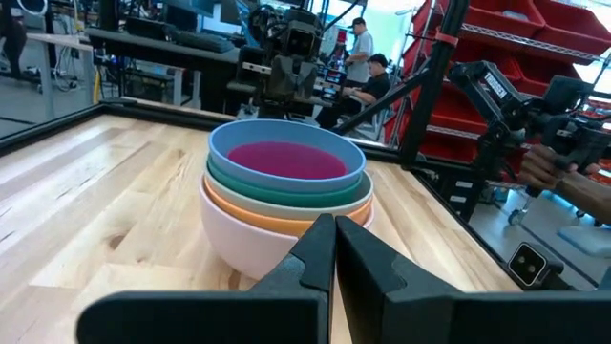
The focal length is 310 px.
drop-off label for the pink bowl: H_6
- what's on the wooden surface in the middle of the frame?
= a stack of nested bowls
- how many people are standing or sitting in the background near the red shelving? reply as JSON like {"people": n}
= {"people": 2}
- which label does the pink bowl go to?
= H_6
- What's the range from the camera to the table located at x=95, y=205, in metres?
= 0.382
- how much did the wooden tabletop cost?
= can't tell from the photo
